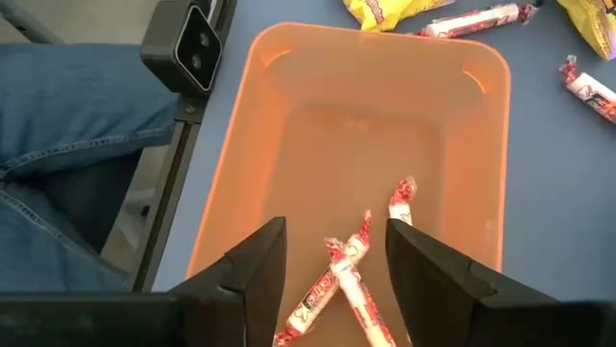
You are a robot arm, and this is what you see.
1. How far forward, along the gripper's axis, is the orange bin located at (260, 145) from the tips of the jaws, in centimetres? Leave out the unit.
8.4
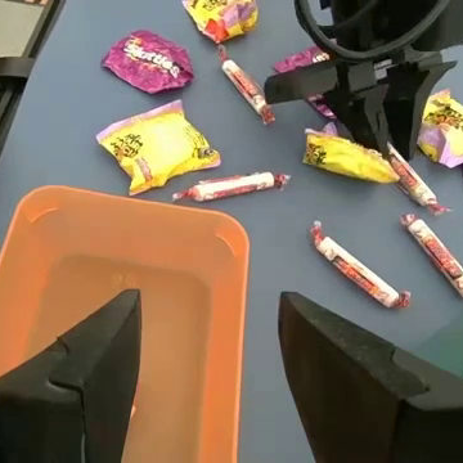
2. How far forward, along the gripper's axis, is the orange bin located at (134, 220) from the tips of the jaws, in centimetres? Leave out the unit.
13.4
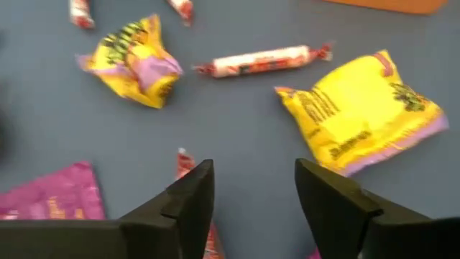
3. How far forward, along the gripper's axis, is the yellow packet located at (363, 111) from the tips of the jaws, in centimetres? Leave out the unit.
2.5
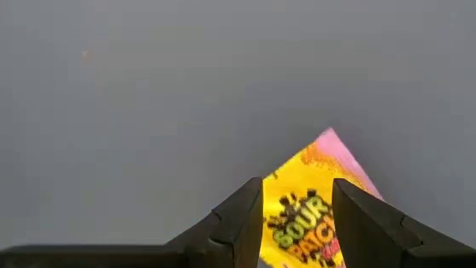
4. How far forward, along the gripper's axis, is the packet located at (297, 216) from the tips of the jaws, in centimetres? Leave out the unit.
2.1
